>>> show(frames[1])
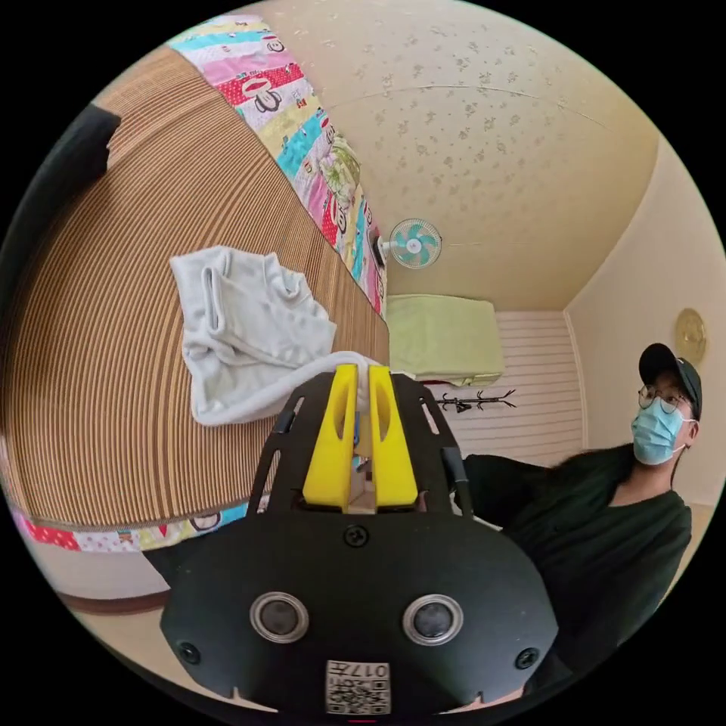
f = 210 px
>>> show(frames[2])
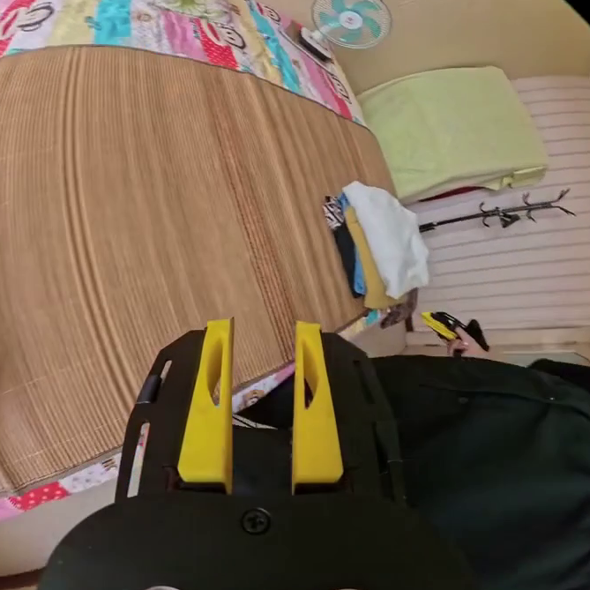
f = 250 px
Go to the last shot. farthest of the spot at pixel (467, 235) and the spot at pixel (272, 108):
the spot at pixel (467, 235)
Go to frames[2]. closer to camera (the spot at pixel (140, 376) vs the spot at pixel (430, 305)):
the spot at pixel (140, 376)
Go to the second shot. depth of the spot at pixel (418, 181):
1.8 metres
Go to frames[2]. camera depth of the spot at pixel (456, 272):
2.1 metres
